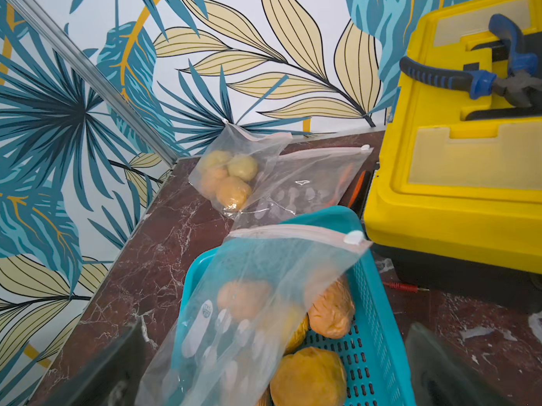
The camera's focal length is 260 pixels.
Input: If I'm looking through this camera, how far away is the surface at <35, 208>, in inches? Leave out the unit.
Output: 24.4
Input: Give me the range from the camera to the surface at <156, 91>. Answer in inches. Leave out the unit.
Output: 27.7
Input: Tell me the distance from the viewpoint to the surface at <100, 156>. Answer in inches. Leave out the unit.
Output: 29.1
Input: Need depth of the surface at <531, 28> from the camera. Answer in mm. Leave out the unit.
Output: 276
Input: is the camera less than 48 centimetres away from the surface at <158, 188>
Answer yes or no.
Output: no
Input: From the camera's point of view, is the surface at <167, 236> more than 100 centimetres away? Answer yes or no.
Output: no
